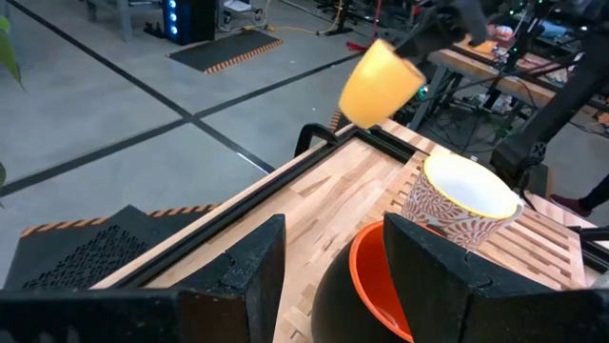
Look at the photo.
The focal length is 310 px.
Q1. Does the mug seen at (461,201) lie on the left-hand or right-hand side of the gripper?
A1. right

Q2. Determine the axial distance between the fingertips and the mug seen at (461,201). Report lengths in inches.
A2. 5.5 in

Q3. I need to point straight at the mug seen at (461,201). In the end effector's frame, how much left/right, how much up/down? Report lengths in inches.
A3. right 4.7 in, down 2.2 in

